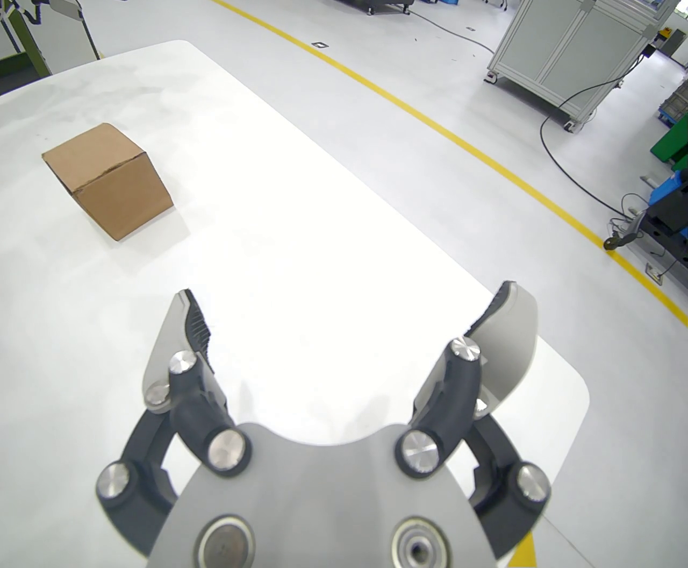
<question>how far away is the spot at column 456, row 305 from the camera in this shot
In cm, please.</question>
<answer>32 cm.</answer>
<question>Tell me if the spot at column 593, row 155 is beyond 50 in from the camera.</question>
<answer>yep</answer>
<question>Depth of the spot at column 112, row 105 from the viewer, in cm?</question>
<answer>Roughly 41 cm from the viewpoint.</answer>
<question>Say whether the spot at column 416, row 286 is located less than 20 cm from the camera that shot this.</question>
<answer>nope</answer>
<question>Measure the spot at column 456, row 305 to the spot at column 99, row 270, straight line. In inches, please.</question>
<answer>Close to 17 in.</answer>
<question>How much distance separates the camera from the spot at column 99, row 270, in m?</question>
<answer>It's about 0.28 m away.</answer>
